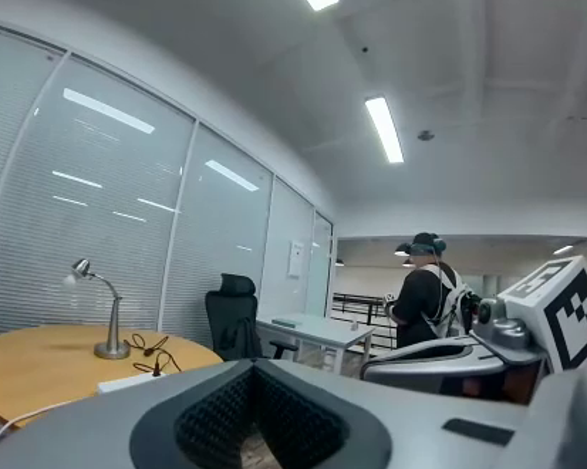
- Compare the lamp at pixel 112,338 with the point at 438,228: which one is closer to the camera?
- The lamp at pixel 112,338
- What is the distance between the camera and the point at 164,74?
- 4.3 feet
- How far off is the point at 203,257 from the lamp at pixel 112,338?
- 3.3 feet
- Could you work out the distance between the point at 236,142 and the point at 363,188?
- 9.1 feet
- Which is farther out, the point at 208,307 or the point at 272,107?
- The point at 272,107
